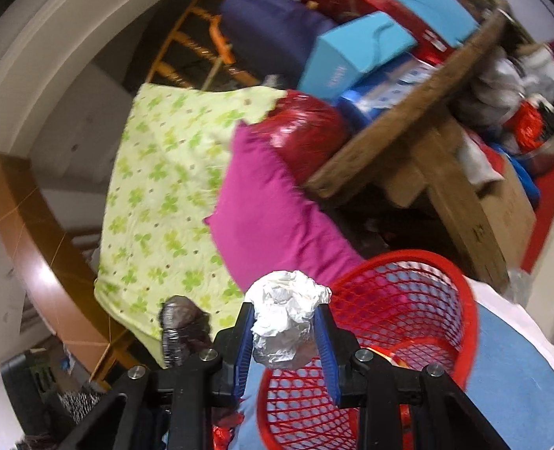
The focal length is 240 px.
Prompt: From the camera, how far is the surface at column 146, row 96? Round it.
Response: 112 cm

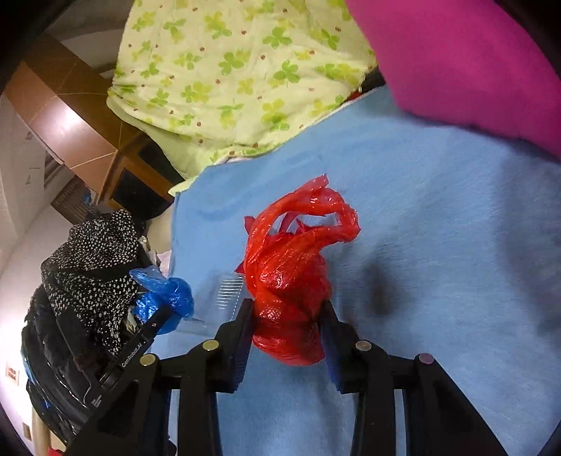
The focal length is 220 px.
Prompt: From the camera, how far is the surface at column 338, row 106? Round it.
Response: 54 cm

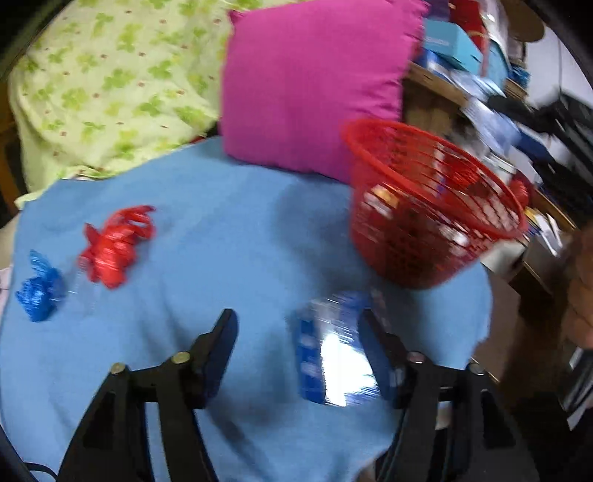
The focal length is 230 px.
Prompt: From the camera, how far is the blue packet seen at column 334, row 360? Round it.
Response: 14 cm

